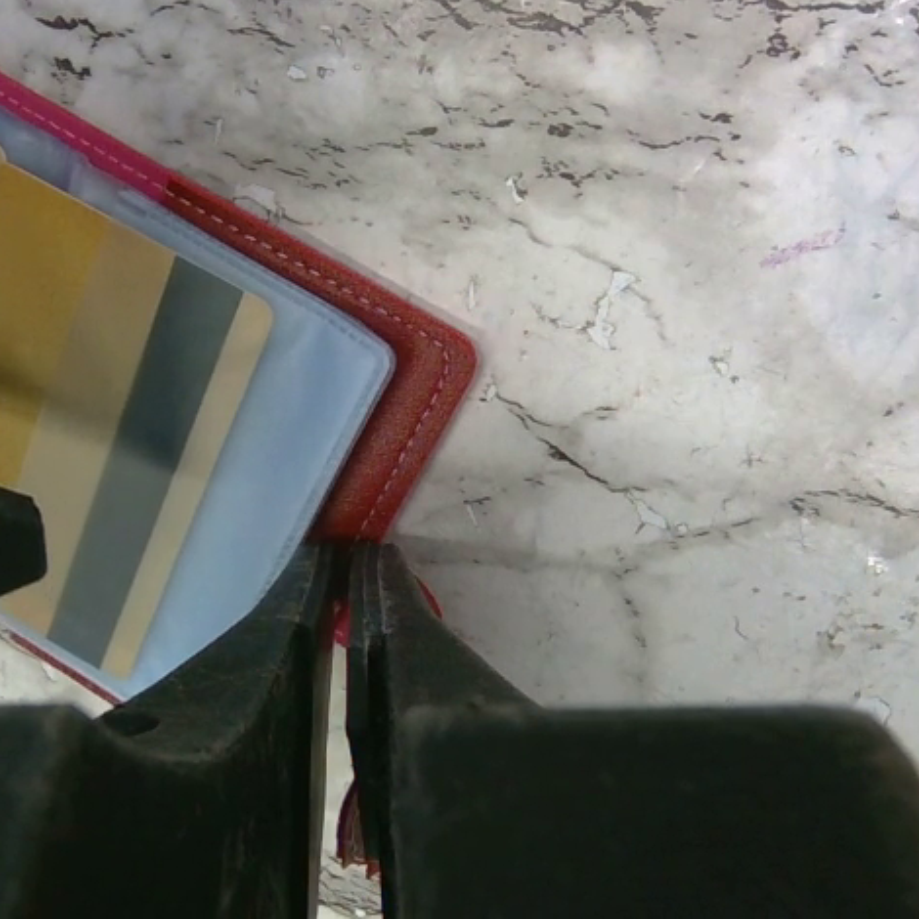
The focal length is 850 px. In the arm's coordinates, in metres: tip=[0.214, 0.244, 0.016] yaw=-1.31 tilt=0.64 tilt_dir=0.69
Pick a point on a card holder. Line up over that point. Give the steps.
Card holder: pixel (417, 419)
Where the gripper would land: (358, 547)
Offset right in the picture ≈ 0.011 m
Offset up in the picture ≈ 0.026 m
Picture right, in the arm's axes = (cos(yaw), sin(yaw)) = (cos(-1.31), sin(-1.31)) = (0.258, -0.966)
Picture up, in the arm's axes = (-sin(yaw), cos(yaw)) = (0.966, 0.258)
Move = offset right × picture right + offset up × picture up = 0.011 × (0.258, -0.966) + 0.026 × (0.966, 0.258) = (0.028, -0.004) m
Goal = tip + move = (0.214, 0.244) + (0.028, -0.004) = (0.242, 0.240) m
Length of the move = √(0.028² + (-0.004)²) = 0.028 m
Already lined up (within 0.02 m)? 0.028 ≥ 0.02, so no
